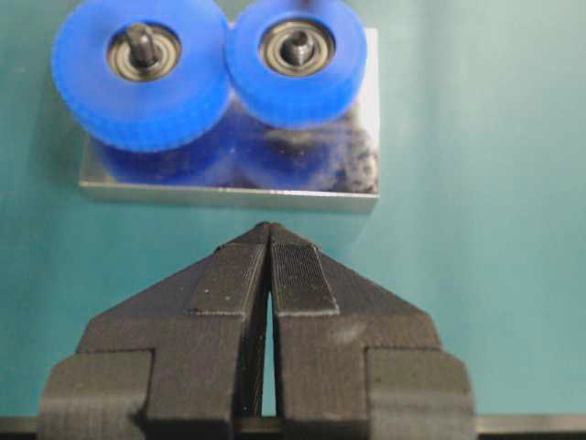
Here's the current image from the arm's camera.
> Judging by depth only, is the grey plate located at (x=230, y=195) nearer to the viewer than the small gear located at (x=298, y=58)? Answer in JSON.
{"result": false}
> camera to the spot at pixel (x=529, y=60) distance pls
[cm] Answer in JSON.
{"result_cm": 33.6}
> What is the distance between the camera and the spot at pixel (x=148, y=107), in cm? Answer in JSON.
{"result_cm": 24.9}
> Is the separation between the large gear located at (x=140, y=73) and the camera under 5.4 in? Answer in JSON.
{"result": false}
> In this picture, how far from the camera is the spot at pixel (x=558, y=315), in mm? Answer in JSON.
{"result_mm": 283}
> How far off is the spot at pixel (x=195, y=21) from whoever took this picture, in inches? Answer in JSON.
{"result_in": 10.5}
